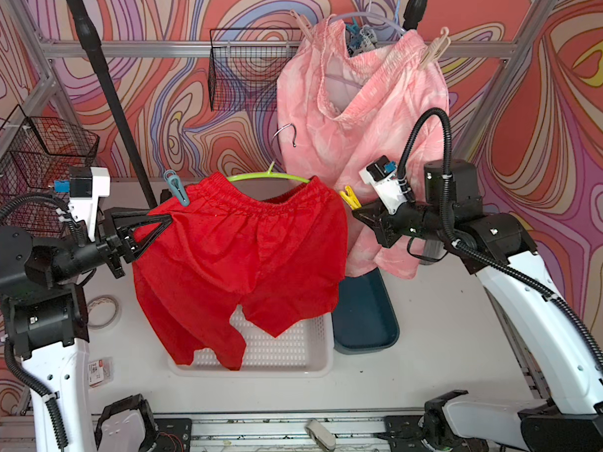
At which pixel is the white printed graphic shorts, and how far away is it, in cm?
(364, 40), 75.7 cm
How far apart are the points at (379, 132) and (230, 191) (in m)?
0.276
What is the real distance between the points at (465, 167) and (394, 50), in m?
0.220
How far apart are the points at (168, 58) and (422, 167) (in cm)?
71.6
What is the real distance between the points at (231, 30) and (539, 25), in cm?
73.3
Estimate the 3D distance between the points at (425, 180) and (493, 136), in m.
0.677
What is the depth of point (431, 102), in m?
0.547
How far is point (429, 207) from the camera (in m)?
0.566
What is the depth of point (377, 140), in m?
0.619
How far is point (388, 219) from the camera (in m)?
0.608
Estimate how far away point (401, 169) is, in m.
0.567
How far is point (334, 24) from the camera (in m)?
0.705
